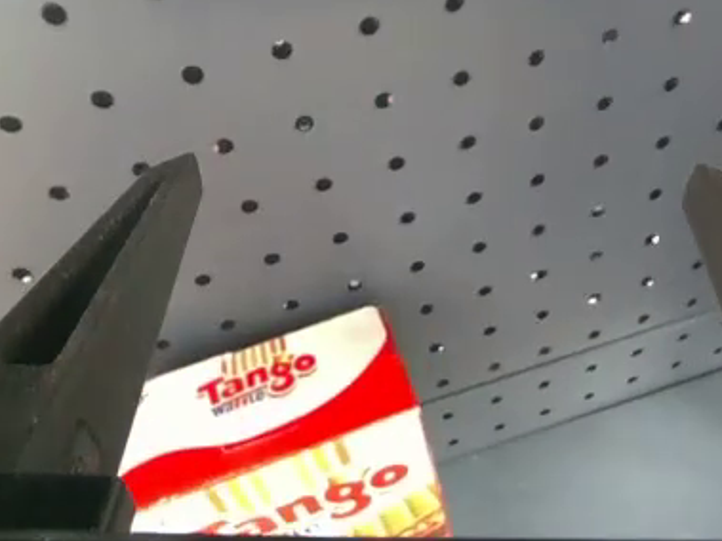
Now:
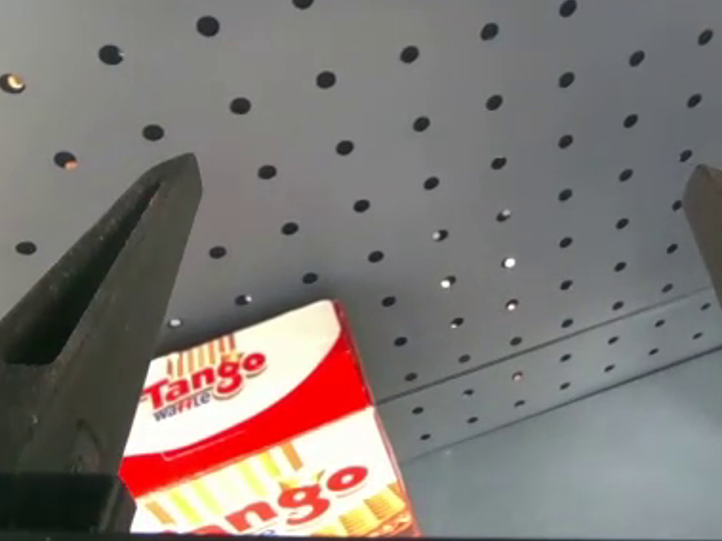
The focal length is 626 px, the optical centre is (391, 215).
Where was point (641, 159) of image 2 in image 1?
[668, 178]
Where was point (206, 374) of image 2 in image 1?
[260, 373]
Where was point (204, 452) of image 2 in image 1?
[259, 446]
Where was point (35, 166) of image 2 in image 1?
[115, 175]
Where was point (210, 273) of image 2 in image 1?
[263, 278]
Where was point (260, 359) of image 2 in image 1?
[310, 360]
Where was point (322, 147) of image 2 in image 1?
[375, 162]
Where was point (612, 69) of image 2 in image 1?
[647, 94]
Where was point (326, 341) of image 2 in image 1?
[374, 345]
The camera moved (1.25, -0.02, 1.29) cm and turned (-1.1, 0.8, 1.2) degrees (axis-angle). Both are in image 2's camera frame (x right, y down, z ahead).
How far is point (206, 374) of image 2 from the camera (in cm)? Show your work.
Same point in image 1: (260, 373)
Lens distortion: small
Corrected for the turn = (260, 373) rotated by (1.1, -0.8, -1.2) degrees = (255, 364)
Parallax in x = 255 - 206 = 49 px
Pixels from centre = 255 - 391 = -136 px
Depth = (focal length * move right - pixels from centre * move ahead) / parallax = (626 * 1.25 - (-136) * 1.29) / 49 = (782.5 - (-175.44)) / 49 = 957.94 / 49 = 19.5 cm
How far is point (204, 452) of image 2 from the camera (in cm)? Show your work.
Same point in image 1: (259, 446)
Lens distortion: small
Corrected for the turn = (259, 446) rotated by (1.1, -0.8, -1.2) degrees = (256, 436)
Parallax in x = 256 - 204 = 52 px
Pixels from centre = 256 - 391 = -135 px
Depth = (focal length * move right - pixels from centre * move ahead) / parallax = (626 * 1.25 - (-135) * 1.29) / 52 = (782.5 - (-174.15)) / 52 = 956.65 / 52 = 18.4 cm
